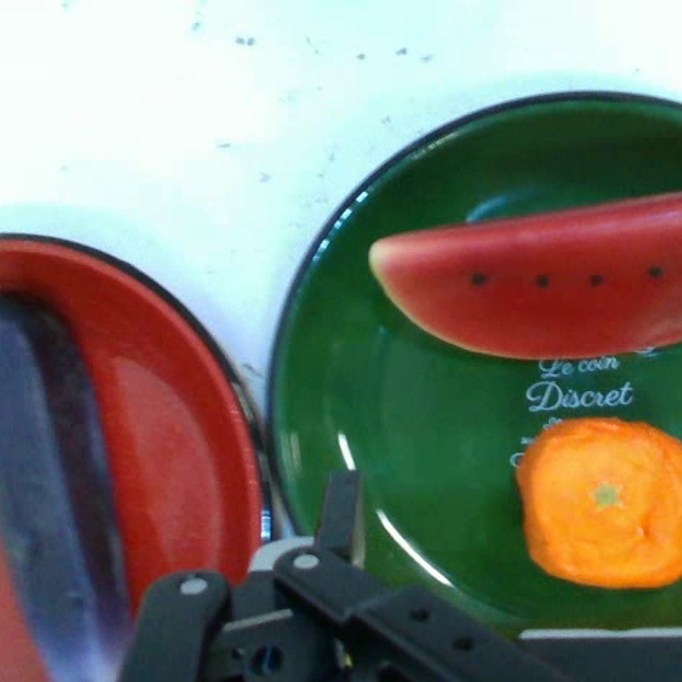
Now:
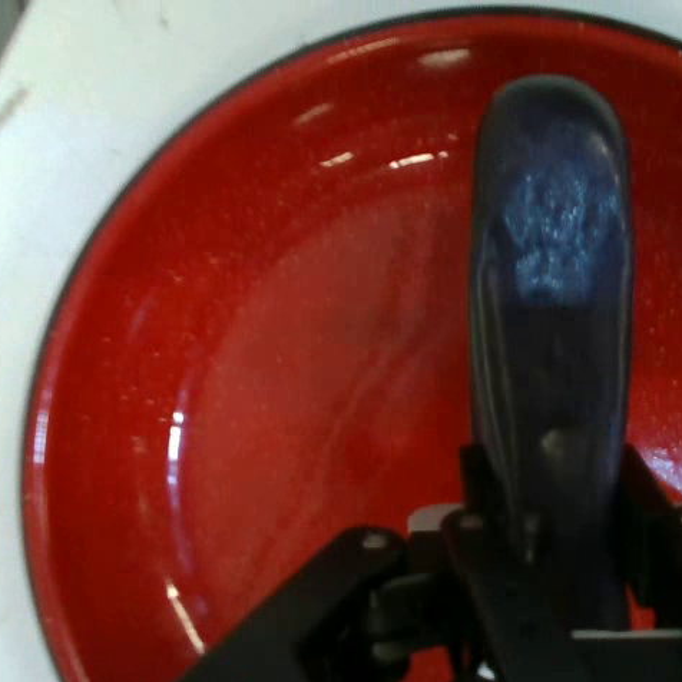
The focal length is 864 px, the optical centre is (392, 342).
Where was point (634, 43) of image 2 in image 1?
[5, 250]
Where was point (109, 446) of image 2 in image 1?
out of view
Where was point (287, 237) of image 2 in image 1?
out of view
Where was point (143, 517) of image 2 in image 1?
out of view
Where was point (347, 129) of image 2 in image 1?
out of view
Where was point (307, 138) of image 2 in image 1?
out of view
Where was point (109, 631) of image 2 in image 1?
out of view
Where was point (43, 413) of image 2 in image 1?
out of view
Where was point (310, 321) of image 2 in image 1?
out of view
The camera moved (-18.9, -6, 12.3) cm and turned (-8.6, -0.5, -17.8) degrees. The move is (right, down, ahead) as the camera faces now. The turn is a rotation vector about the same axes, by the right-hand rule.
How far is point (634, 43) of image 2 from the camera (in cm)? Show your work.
In image 1: (5, 250)
Lens distortion: small
With the camera's turn undone = (5, 250) rotated by (8.6, 0.5, 17.8) degrees = (68, 0)
Parallax in x = 68 - 634 = -566 px
Pixels from centre = 68 - 392 = -324 px
Depth = (focal length * move right - pixels from centre * move ahead) / parallax = (864 * (-18.9) - (-324) * 12.3) / (-566) = (-16329.6 - (-3985.2)) / (-566) = -12344.4 / (-566) = 21.8 cm
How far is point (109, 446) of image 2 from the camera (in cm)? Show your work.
In image 1: out of view, so can't triangulate
Estimated depth ~ 25.3 cm
